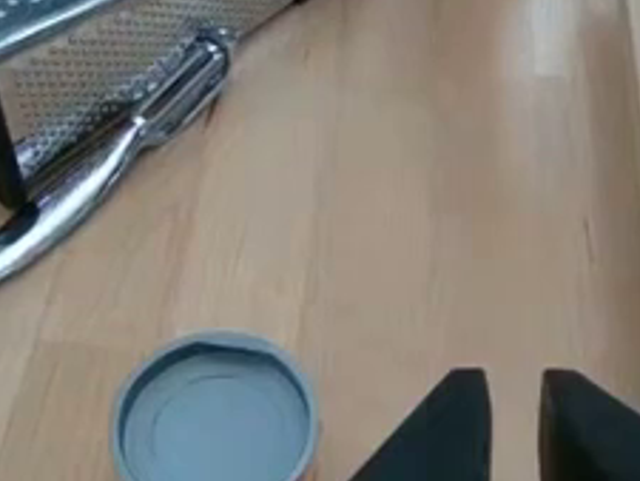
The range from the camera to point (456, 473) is 0.077 m.
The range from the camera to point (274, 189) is 0.393 m.
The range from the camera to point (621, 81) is 0.431 m.
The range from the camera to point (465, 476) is 0.077 m.
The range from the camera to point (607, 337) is 0.347 m.
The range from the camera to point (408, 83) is 0.431 m.
